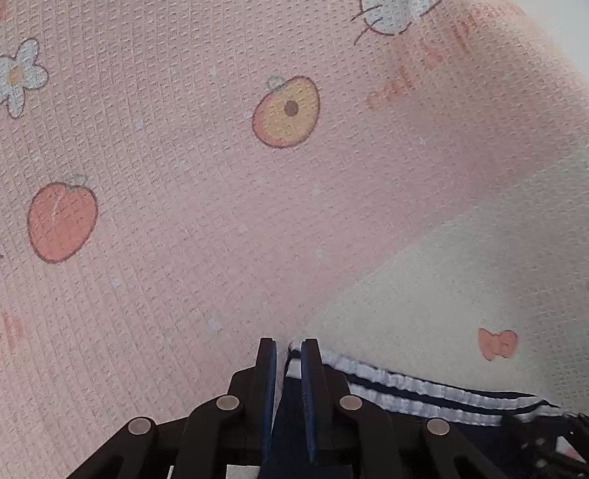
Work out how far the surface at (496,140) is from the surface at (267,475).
33 centimeters.

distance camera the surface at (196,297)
18 centimeters.

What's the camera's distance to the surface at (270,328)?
18 centimeters.

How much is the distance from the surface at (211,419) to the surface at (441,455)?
6 centimeters.

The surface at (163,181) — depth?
22 centimeters.

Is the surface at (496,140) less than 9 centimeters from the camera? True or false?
False.

